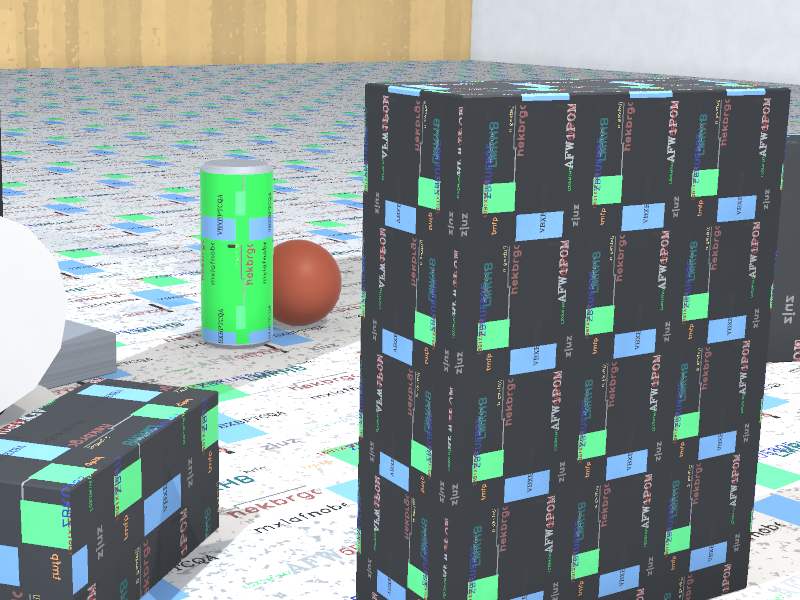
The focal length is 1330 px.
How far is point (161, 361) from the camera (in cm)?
94.1
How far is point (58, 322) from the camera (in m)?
0.687
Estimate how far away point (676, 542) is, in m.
0.568
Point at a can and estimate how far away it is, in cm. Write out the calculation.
Position in the image: (236, 253)
Opposite edges: (237, 159), (237, 348)
Apparent size = 348 - 159 = 189 px
Real size: about 13.7 cm
Depth = focal length * real size / apparent size = 1330 * 13.7 / 189 = 96.4 cm
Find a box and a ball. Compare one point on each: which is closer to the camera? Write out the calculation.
Box: at (564, 336), depth: about 51.1 cm
Ball: at (304, 282), depth: about 101.3 cm
Compare the depths: 51.1 < 101.3
Answer: box
